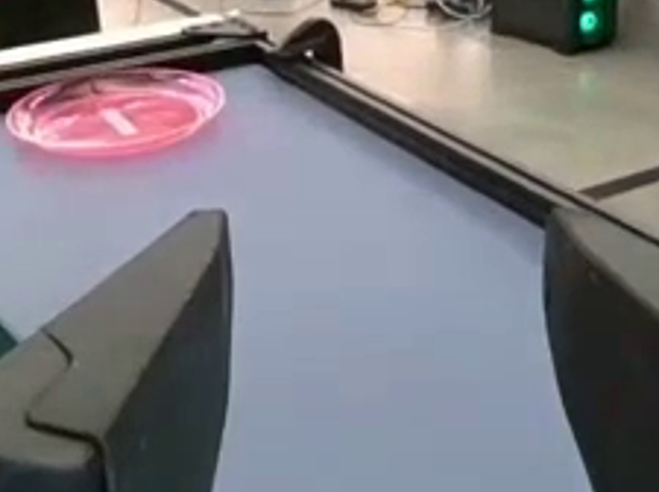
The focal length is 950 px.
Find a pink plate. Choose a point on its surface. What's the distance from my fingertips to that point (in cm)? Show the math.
Where the fingertips would meet: pixel (383, 273), depth ≈ 10.9 cm
Pink plate: pixel (127, 112), depth ≈ 70.6 cm
Ahead = object depth - fingertip depth = 70.6 - 10.9 = 59.7 cm
Right of the fingertips ≈ -13.3 cm
Down from the fingertips ≈ -1.8 cm
Distance = √(ahead² + right² + down²) = √(59.7² + (-13.3)² + (-1.8)²) = 61.2 cm
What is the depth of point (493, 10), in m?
3.78
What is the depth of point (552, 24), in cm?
353.5
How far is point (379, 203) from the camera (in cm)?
55.6
